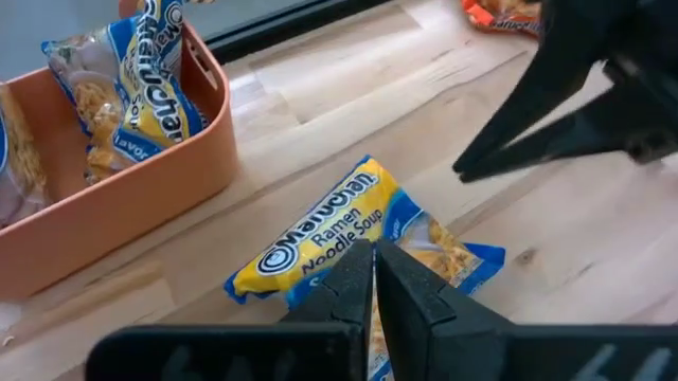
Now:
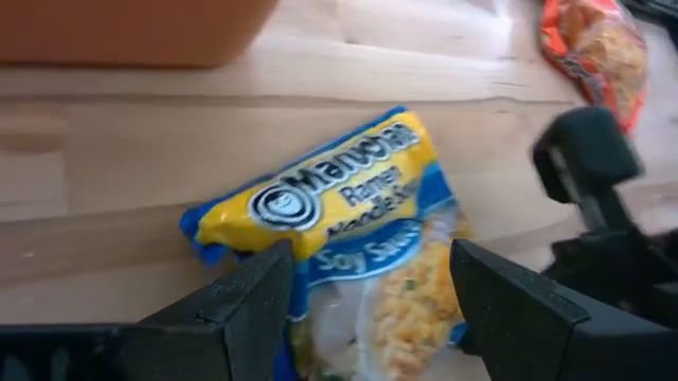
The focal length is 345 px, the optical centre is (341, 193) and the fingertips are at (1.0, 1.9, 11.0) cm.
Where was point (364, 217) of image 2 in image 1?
[330, 251]
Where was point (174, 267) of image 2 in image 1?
[245, 313]
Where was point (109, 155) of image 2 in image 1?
[187, 267]
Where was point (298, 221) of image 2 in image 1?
[282, 266]
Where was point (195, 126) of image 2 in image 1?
[227, 228]
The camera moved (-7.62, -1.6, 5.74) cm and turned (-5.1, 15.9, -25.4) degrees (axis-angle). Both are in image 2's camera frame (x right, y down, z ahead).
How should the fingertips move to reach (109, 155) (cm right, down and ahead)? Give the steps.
Match in image 1: (187, 267)
Lens distortion: small
With the camera's turn undone = (187, 267) rotated by (5.1, -15.9, 25.4) degrees = (42, 137)
Parallax in x = 42 - 109 = -67 px
Pixels from centre = 42 - 341 = -299 px
Depth = (focal length * move right - pixels from centre * move ahead) / parallax = (345 * (-7.62) - (-299) * 5.74) / (-67) = (-2628.9 - (-1716.26)) / (-67) = -912.64 / (-67) = 13.6 cm
Right of the camera: about -9.3 cm
Down from the camera: about -1.6 cm
From the fingertips = (right, down, depth) - fingertips = (-9.3, -1.6, 13.6) - (1.0, 1.9, 11.0) = (-10.3, -3.5, 2.6) cm
Would the fingertips close on that exact spot? no
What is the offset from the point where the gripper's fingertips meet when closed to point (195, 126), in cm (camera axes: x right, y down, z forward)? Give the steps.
Match in image 1: (227, 228)
Lens distortion: small
With the camera's turn undone = (227, 228) rotated by (5.1, -15.9, 25.4) degrees = (112, 118)
Parallax in x = 112 - 195 = -83 px
Pixels from centre = 112 - 341 = -229 px
Depth = (focal length * move right - pixels from centre * move ahead) / parallax = (345 * (-7.62) - (-229) * 5.74) / (-83) = (-2628.9 - (-1314.46)) / (-83) = -1314.44 / (-83) = 15.8 cm
Right of the camera = (x - centre x) * depth / focal length = (195 - 341) * 15.8 / 345 = -6.7 cm
Down from the camera = (y - centre y) * depth / focal length = (126 - 193) * 15.8 / 345 = -3.1 cm
From the fingertips = (right, down, depth) - fingertips = (-6.7, -3.1, 15.8) - (1.0, 1.9, 11.0) = (-7.7, -5.0, 4.8) cm
Would the fingertips close on that exact spot? no
